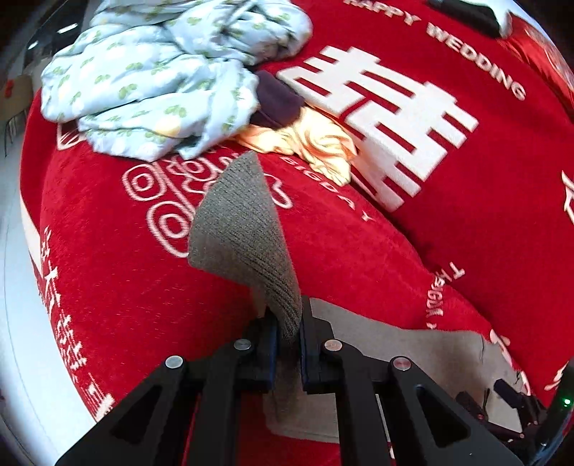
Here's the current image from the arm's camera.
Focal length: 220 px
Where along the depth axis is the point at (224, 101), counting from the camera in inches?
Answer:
9.6 in
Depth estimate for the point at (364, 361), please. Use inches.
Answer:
2.6 in
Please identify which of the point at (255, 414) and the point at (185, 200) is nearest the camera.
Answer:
the point at (255, 414)
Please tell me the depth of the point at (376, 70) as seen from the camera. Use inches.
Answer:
12.5 in
